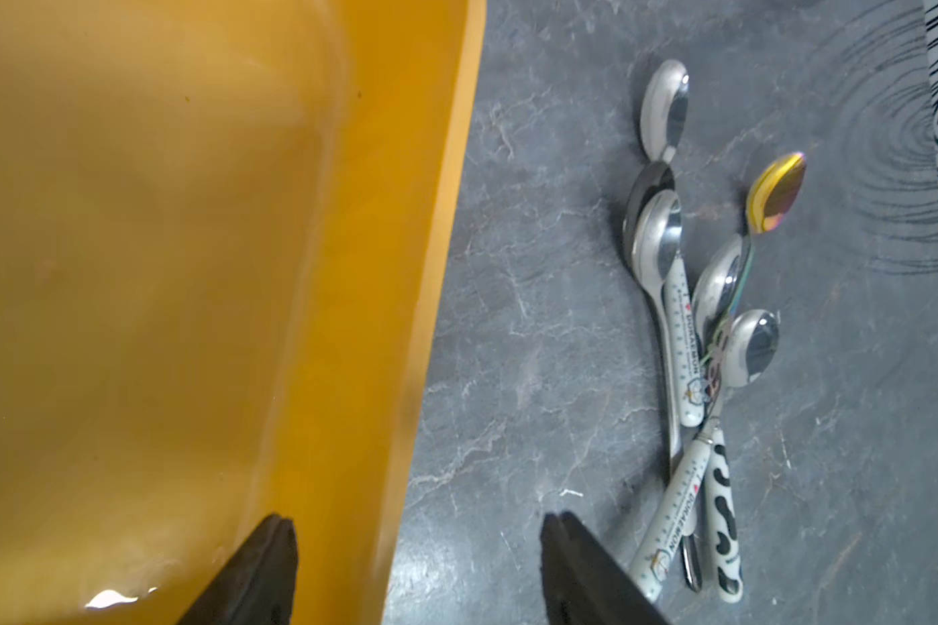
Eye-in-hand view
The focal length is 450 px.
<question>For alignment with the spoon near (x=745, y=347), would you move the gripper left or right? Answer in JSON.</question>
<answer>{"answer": "right"}</answer>
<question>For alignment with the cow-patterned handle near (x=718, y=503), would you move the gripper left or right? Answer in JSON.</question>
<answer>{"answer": "right"}</answer>
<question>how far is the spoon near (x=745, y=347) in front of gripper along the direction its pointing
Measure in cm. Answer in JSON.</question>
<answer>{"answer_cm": 15.3}</answer>
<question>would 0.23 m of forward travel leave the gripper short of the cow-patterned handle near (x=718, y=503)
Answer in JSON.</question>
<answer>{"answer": false}</answer>
